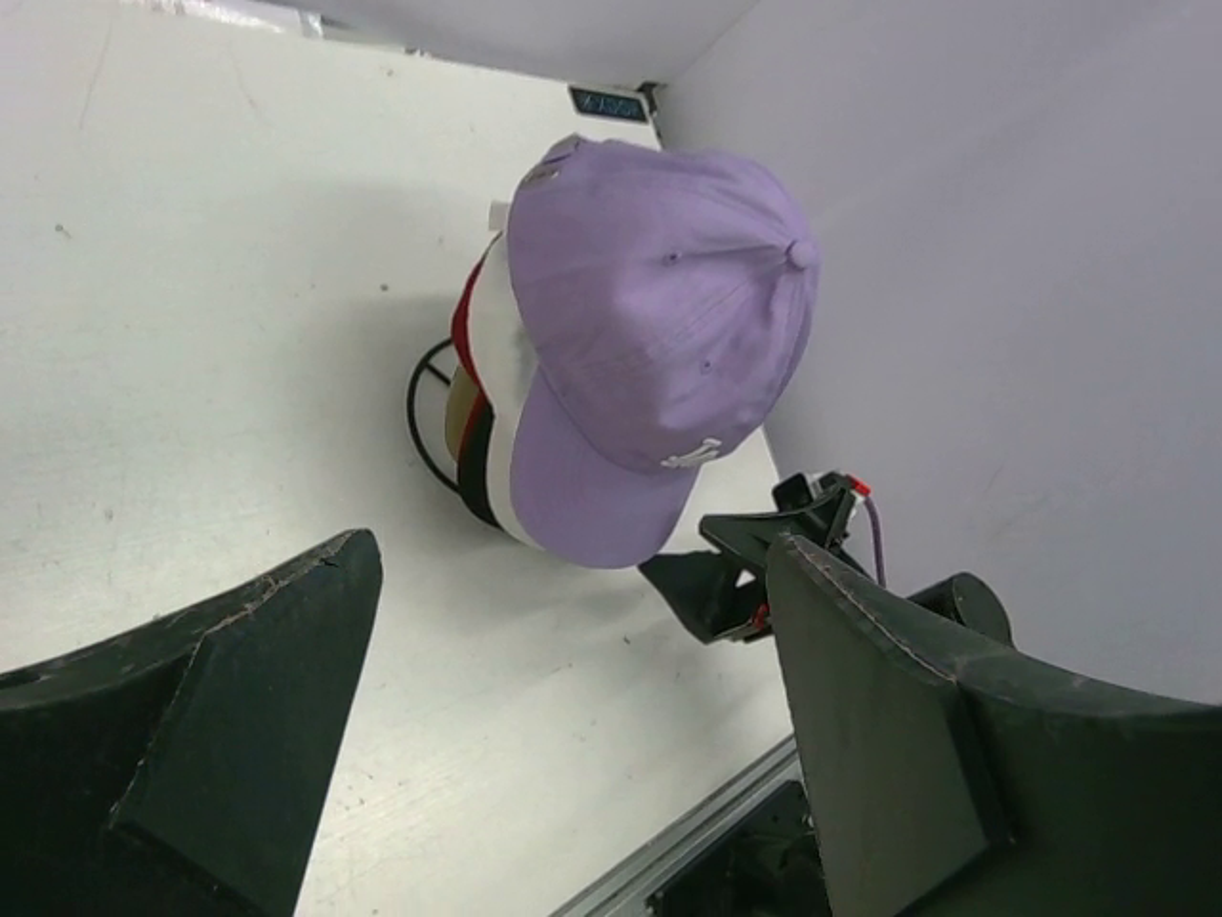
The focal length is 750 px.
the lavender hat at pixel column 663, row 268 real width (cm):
14.0
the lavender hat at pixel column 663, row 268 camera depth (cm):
35.9
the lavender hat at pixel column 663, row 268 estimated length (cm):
24.7
